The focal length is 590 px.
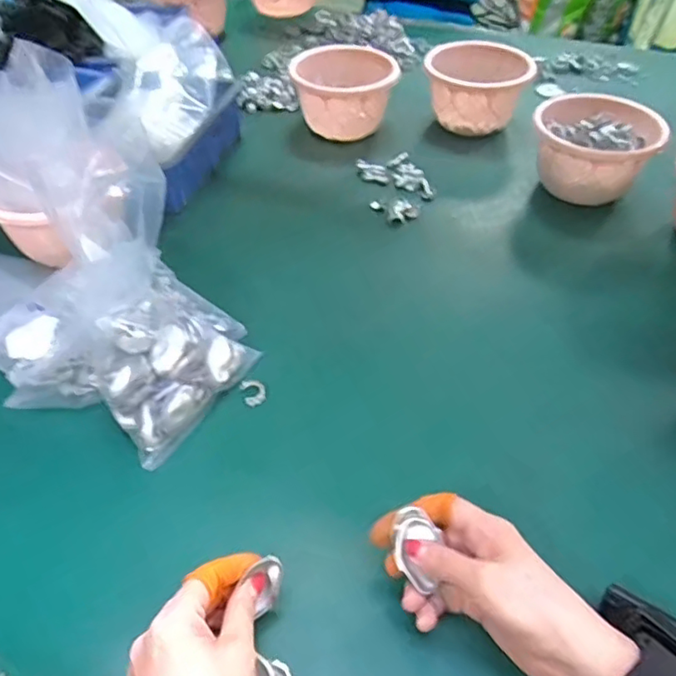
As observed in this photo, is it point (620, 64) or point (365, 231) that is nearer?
point (365, 231)

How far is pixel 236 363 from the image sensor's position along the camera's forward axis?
531 mm

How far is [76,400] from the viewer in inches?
20.05

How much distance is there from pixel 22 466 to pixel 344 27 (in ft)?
3.061

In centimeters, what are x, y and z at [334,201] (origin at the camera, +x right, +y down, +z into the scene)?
(-0.5, -16.5, 71.0)

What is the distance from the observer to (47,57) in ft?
1.991

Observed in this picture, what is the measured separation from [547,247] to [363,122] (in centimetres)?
32.0

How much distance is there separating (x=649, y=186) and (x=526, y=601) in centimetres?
52.6

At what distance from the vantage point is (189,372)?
481mm

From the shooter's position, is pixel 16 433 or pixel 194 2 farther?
pixel 194 2

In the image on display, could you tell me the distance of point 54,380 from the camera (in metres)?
0.511

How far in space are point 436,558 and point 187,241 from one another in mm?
428

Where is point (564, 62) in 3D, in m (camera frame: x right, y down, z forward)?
(0.389, -0.475, 1.010)

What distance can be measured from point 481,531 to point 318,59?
720mm

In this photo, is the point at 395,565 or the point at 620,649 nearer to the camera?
the point at 620,649

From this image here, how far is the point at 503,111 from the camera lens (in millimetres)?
814

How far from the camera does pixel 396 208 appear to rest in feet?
2.352

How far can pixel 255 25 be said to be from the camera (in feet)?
3.811

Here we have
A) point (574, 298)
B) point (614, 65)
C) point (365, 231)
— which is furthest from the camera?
point (614, 65)

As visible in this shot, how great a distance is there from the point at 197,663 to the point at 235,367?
26.5 centimetres

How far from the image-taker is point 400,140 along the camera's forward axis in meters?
0.831

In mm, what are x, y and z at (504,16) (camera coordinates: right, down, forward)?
(432, -838, 1527)

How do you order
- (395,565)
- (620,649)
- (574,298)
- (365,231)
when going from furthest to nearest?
(365,231), (574,298), (395,565), (620,649)
